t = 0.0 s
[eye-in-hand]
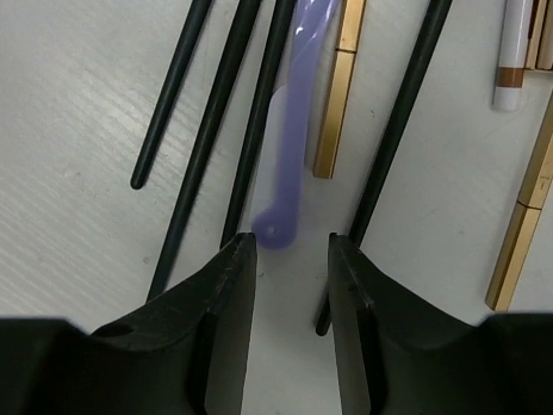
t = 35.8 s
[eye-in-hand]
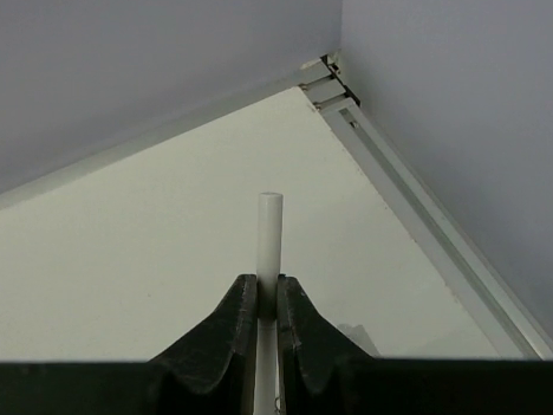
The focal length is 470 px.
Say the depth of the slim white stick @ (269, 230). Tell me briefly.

About 0.148m from the camera.

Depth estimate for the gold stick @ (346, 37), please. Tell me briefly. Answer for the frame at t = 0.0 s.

Somewhere near 0.135m.

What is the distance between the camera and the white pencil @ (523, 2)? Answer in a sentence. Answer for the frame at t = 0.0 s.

I'd say 0.131m.

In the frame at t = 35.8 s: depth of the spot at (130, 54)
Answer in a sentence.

That's 0.385m.

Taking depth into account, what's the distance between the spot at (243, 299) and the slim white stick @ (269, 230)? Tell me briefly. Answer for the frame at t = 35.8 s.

Somewhere around 0.034m.

